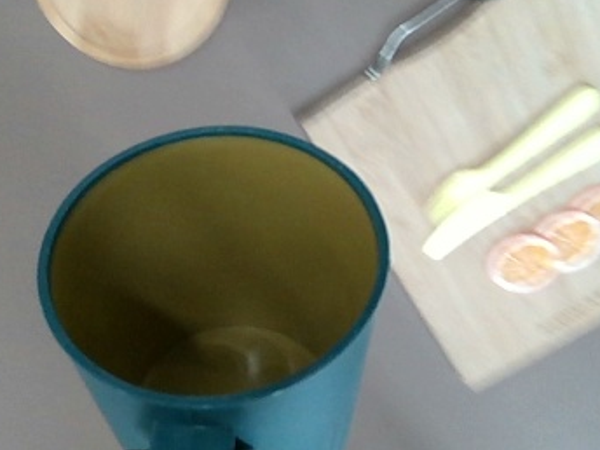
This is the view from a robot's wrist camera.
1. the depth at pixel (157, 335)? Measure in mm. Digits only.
221
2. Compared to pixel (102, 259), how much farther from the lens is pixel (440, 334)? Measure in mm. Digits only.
463
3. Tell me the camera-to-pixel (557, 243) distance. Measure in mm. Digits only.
616
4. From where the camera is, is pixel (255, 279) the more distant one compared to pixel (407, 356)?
No.
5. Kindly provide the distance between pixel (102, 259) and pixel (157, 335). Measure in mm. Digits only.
46
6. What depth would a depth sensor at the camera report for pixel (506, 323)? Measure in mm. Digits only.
654
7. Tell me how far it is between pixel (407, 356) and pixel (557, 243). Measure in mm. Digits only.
172
